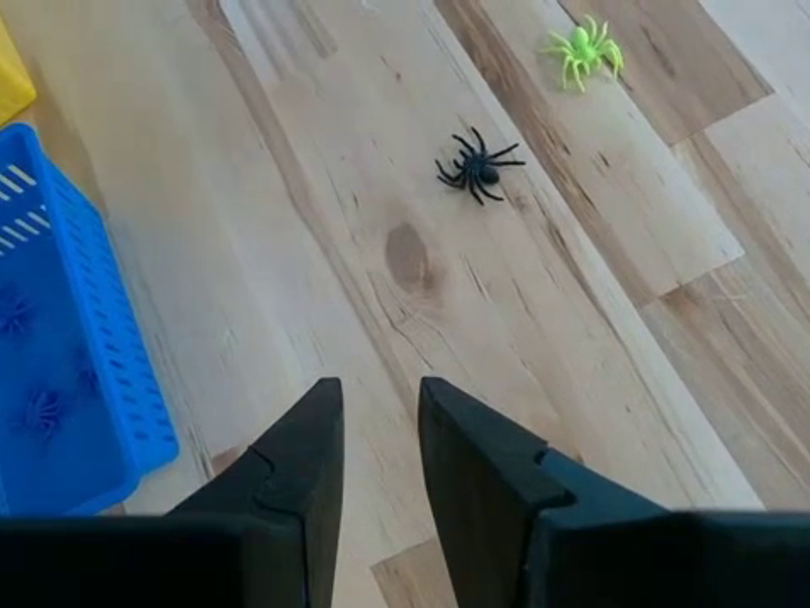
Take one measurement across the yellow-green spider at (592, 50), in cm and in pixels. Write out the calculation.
True span ≈ 2.2 cm
Edges: (563, 64), (614, 41)
Span in pixels = √((614 − 563)² + (64 − 41)²) = 56 px
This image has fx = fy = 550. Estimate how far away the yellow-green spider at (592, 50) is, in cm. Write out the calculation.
Depth = focal length × true span / span in pixels = 550 × 2.2 / 56 = 21.6 cm
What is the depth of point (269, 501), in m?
0.060
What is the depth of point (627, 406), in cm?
19.9
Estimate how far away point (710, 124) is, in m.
0.213
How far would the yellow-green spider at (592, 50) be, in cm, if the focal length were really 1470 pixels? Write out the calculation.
Depth = focal length × true span / span in pixels = 1470 × 2.2 / 56 = 57.8 cm
